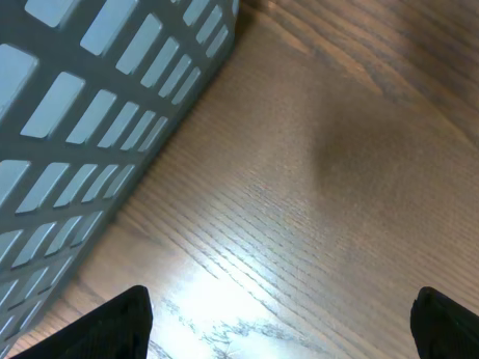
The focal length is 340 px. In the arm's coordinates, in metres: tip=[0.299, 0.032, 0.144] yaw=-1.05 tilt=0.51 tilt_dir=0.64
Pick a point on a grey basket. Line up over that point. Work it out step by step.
Grey basket: at (76, 76)
Going straight down, the gripper lands at: (291, 242)
Offset right in the picture ~ -0.073 m
Offset up in the picture ~ 0.074 m
Picture right, in the arm's axes = (cos(yaw), sin(yaw)) = (cos(-1.05), sin(-1.05)) = (0.498, -0.867)
Picture up, in the arm's axes = (-sin(yaw), cos(yaw)) = (0.867, 0.498)
Move = offset right * picture right + offset up * picture up = -0.073 * (0.498, -0.867) + 0.074 * (0.867, 0.498) = (0.028, 0.100) m
Goal = tip + move = (0.299, 0.032) + (0.028, 0.100) = (0.327, 0.132) m
Length of the move = sqrt(0.028**2 + 0.100**2) = 0.104 m
Lined up already (within 0.02 m)? 0.104 >= 0.02, so no
